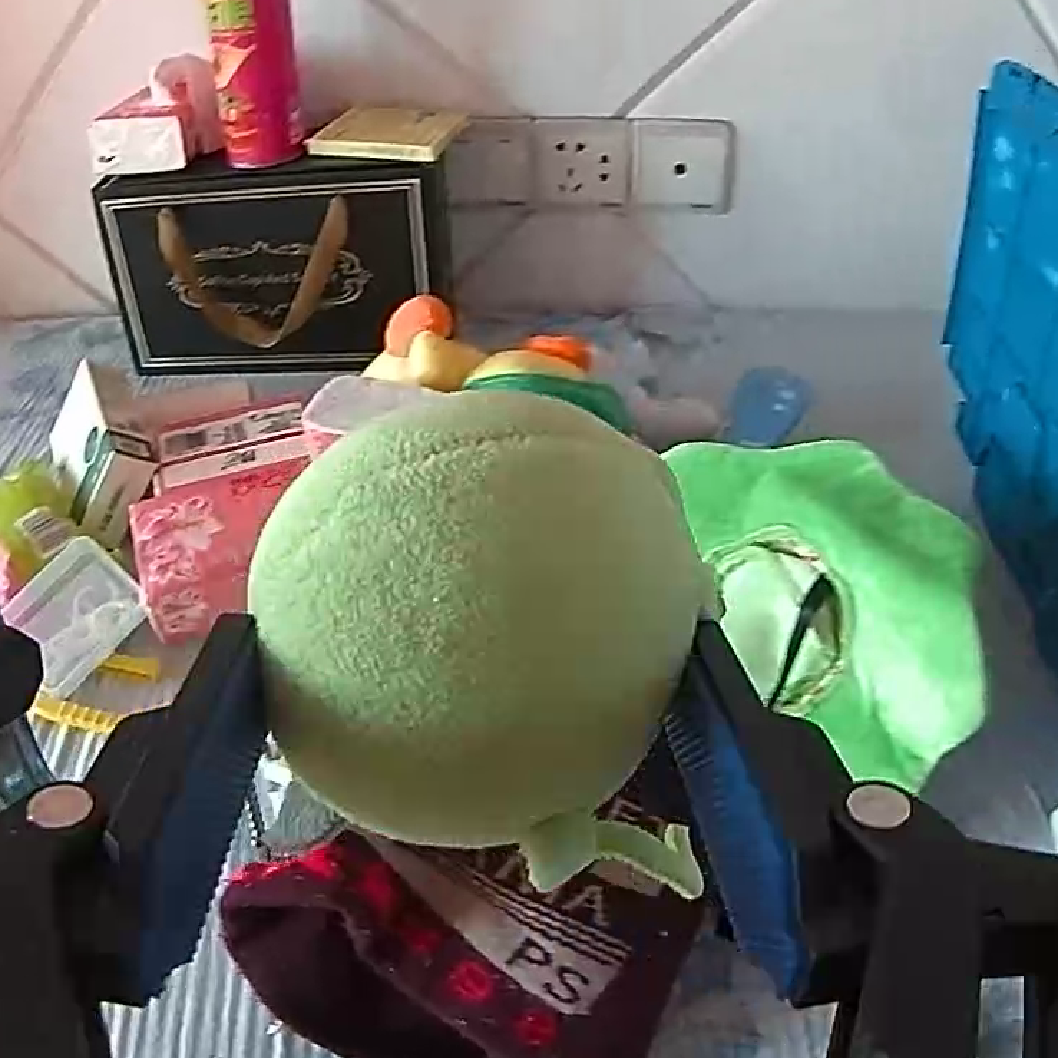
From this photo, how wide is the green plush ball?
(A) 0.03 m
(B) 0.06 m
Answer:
B
